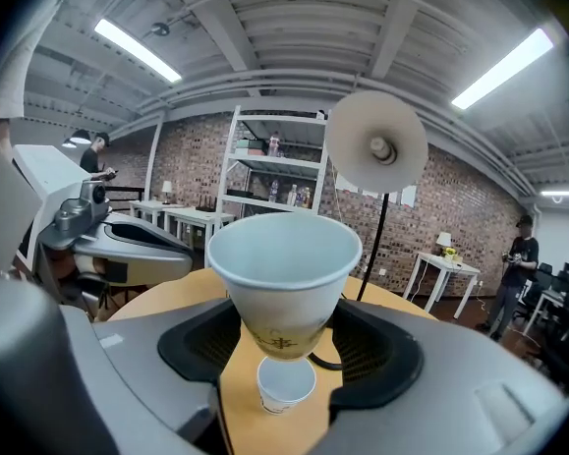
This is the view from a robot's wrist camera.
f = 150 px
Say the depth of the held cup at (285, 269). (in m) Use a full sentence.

Looking through the camera, the held cup at (285, 269) is about 0.1 m away.

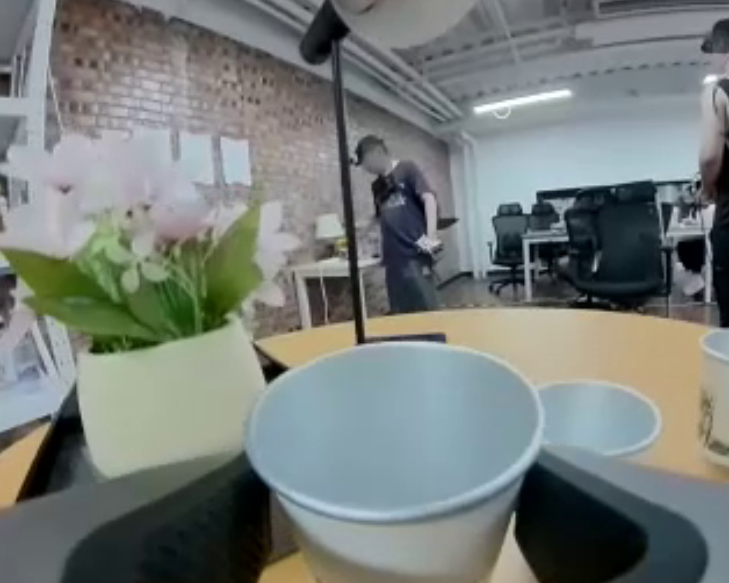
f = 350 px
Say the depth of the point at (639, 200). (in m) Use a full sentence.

Looking through the camera, the point at (639, 200) is about 1.9 m away.

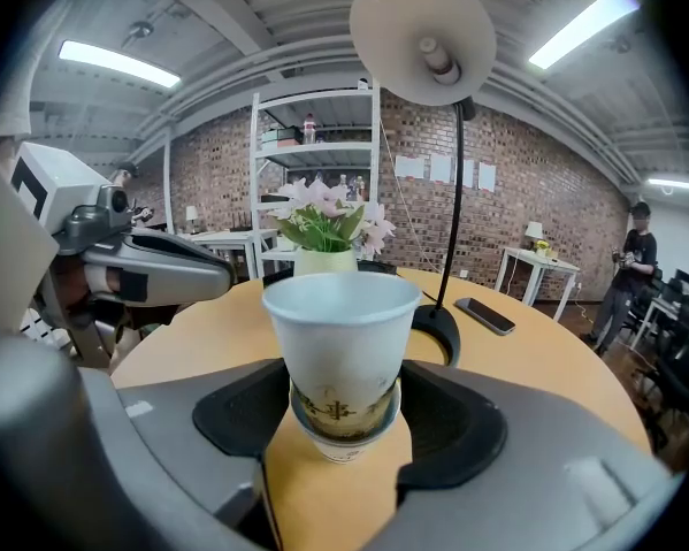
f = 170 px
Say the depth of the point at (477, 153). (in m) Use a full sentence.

Looking through the camera, the point at (477, 153) is about 1.3 m away.

